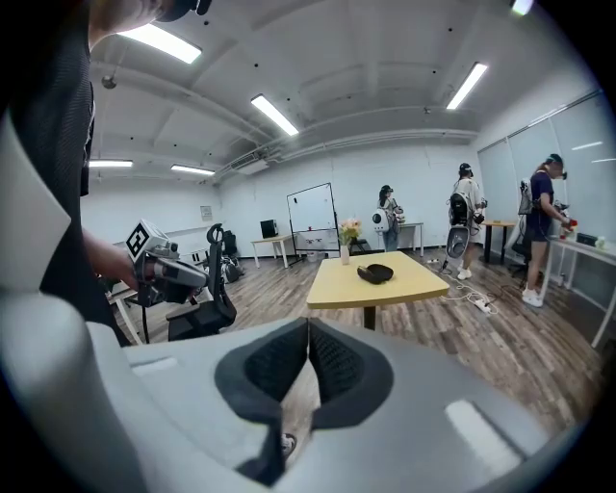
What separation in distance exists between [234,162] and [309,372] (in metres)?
4.759

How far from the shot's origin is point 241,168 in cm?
383.3

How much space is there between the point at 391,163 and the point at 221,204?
5.959m

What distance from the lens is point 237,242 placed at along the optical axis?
516.5cm

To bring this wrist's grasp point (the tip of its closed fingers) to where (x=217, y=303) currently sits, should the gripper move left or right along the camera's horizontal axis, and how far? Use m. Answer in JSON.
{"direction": "left", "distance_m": 0.694}

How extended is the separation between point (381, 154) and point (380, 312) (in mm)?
3663

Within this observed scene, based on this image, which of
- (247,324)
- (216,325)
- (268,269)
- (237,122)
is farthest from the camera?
(268,269)

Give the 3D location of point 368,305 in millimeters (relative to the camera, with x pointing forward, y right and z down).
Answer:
(523, 226, 228)

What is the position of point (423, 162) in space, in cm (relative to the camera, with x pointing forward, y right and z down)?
(276.8, 280.7, -211.3)

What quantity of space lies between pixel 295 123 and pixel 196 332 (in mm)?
4018

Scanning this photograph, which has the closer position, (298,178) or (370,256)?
(370,256)

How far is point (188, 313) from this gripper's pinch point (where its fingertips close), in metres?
1.078

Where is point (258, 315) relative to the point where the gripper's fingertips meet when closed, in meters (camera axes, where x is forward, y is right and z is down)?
(1.636, -0.667, 0.839)

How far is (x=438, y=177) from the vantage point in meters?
2.676

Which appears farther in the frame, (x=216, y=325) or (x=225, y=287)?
(x=225, y=287)

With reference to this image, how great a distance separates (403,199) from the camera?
10.240 ft

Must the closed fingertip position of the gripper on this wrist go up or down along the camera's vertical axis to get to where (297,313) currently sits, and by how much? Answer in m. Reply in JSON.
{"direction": "down", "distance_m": 0.767}

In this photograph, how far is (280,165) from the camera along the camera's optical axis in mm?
4070

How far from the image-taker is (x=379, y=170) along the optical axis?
10.543 feet

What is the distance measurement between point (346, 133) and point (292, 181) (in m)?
1.985

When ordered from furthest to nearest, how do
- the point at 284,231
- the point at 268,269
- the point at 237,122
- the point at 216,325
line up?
1. the point at 284,231
2. the point at 268,269
3. the point at 237,122
4. the point at 216,325

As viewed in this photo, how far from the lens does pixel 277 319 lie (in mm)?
1630

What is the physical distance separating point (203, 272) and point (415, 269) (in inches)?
34.97

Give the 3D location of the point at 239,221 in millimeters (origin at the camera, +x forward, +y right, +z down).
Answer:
(4983, -2595, -926)

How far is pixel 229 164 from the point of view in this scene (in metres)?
3.558

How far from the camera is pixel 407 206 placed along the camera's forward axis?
122.57 inches

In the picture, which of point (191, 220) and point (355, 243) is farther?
point (191, 220)
